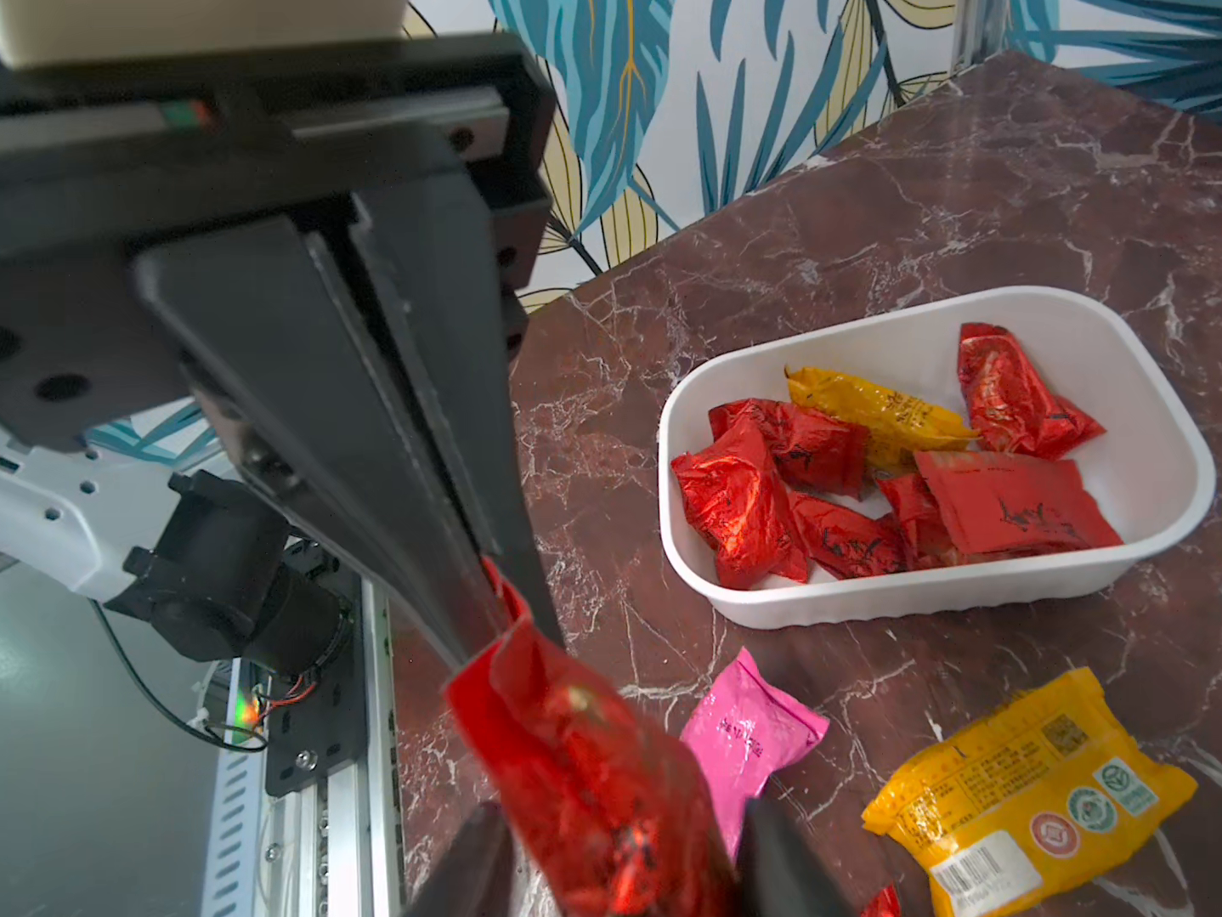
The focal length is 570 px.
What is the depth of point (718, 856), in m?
0.082
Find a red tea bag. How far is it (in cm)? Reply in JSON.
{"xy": [815, 444], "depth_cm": 33.1}
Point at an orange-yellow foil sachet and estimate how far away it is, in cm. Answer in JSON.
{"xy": [1019, 809], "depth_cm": 23.1}
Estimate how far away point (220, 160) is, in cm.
7.6
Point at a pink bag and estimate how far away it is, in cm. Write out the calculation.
Location: (752, 731)
Endpoints: (690, 718), (769, 776)
Span in the image = sqrt((769 - 690)^2 + (776 - 718)^2) = 98 px
Actual span ≈ 4.7 cm
Depth = focal length * actual span / span in the image = 570 * 4.7 / 98 = 27.3 cm
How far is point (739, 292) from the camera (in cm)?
49.8
